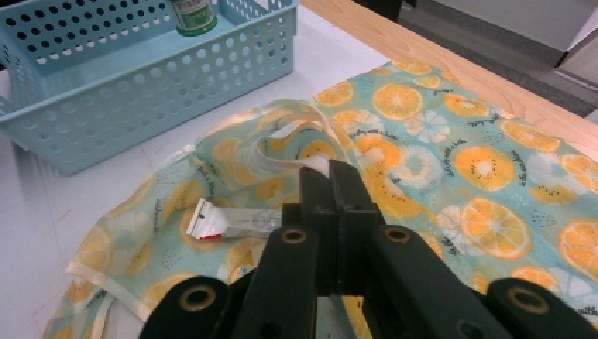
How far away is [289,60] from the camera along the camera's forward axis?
353 millimetres

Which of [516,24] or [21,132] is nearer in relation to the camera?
[21,132]

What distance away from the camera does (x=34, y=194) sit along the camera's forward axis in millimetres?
284

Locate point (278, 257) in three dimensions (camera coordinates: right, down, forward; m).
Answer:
(-0.004, 0.019, 0.067)

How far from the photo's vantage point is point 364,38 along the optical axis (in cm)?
44.1

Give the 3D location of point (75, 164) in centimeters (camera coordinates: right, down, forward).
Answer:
(-21.1, -0.4, 28.8)

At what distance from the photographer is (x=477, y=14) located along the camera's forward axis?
1451mm

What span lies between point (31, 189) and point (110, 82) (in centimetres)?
13.7

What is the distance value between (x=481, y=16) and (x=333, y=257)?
1767 mm

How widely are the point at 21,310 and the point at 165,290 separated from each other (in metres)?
0.11

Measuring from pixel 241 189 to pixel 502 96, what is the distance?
32.1cm

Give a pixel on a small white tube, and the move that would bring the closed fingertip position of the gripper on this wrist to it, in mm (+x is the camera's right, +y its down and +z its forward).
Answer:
(233,223), offset (-58, 35, 122)

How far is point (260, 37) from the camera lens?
0.31 metres

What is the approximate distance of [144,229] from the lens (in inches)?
8.62

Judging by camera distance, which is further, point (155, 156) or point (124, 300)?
point (155, 156)

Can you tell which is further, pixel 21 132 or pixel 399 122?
pixel 399 122

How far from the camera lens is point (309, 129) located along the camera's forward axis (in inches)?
7.20

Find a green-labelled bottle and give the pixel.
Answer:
[192,14]

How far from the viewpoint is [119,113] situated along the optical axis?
0.911 feet
